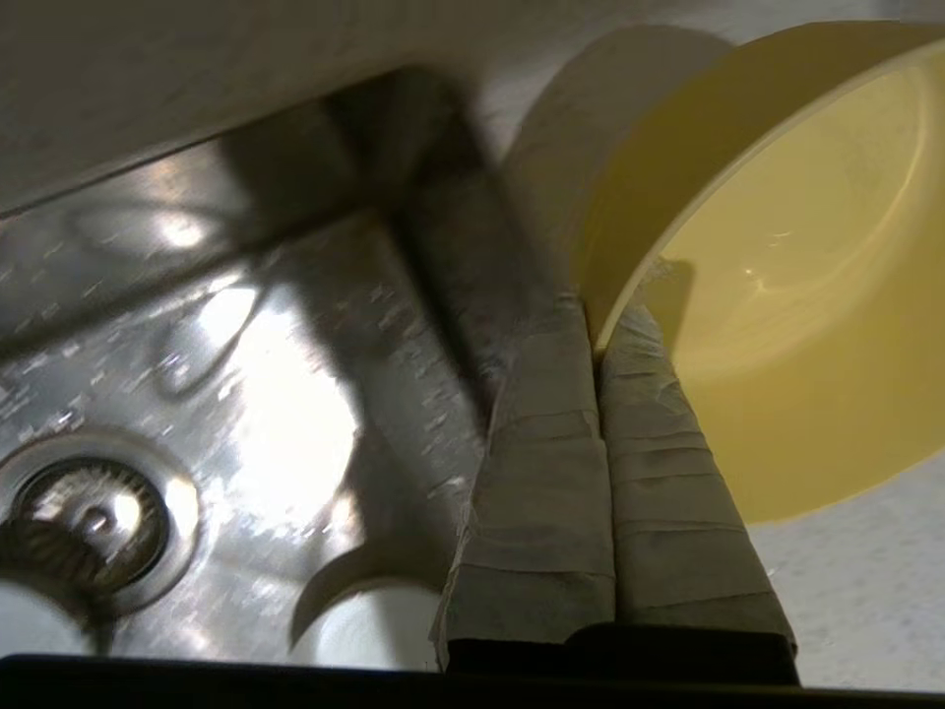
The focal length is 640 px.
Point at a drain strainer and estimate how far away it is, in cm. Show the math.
Position in the image: (91, 481)
Endpoints: (13, 454), (188, 561)
Apparent size = √((188 - 13)² + (561 - 454)²) = 205 px
Real size ≈ 11.7 cm
Depth = focal length · real size / apparent size = 640 · 11.7 / 205 = 36.5 cm
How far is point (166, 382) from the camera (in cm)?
38.7
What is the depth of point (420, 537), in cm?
43.6
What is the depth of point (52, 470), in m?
0.375
